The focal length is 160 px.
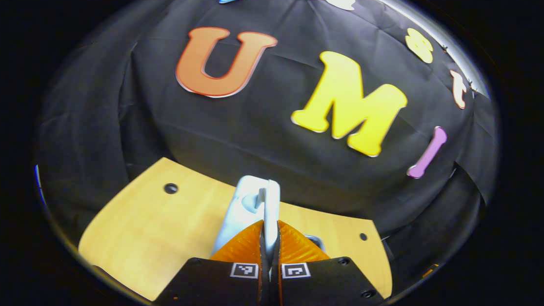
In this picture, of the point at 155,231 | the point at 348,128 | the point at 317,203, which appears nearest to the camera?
the point at 155,231

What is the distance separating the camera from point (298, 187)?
531 mm

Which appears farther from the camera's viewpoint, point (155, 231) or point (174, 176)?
point (174, 176)

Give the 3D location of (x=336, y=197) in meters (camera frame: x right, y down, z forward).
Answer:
(0.253, 0.196, 0.542)

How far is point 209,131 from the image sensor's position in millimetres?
457

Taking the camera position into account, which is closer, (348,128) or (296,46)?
(296,46)

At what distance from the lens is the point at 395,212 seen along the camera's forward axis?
0.57 meters

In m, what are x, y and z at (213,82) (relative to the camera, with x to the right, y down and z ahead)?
(-0.170, -0.234, 0.387)

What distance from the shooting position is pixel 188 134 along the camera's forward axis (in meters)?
0.47

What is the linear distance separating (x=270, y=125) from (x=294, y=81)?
0.16 metres

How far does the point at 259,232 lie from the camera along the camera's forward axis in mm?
113

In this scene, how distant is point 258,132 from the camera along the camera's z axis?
1.479ft

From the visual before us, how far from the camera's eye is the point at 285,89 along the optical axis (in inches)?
15.37

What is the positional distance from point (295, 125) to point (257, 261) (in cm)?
40.4

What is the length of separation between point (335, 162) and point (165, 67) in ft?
2.24

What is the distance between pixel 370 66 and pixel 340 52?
0.10m

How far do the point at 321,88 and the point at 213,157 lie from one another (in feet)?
1.38

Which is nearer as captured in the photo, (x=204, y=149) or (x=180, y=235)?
(x=180, y=235)

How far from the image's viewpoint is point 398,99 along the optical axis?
352mm

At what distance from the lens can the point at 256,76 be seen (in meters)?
0.38

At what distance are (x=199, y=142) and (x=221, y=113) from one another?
0.14 m

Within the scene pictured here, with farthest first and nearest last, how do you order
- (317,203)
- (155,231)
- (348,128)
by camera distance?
(317,203) → (348,128) → (155,231)

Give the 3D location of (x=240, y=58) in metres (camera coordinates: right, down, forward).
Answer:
(-0.088, -0.298, 0.350)
